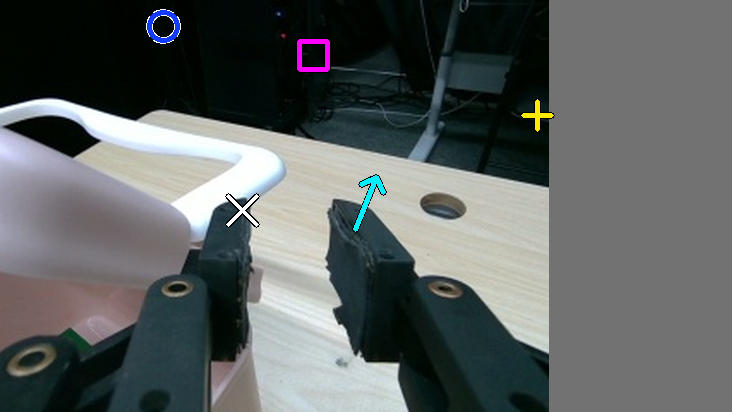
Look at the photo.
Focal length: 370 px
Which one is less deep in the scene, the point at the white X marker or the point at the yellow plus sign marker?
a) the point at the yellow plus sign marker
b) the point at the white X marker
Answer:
b
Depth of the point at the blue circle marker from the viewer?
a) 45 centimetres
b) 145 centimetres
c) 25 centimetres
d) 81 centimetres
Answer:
b
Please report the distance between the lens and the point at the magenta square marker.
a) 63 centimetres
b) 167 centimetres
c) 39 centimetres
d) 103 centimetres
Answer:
b
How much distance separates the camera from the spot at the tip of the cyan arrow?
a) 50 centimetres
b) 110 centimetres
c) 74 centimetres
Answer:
a
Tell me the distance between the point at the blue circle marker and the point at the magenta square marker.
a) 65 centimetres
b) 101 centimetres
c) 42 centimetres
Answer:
a
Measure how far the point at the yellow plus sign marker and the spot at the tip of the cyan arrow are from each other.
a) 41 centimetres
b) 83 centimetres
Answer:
b
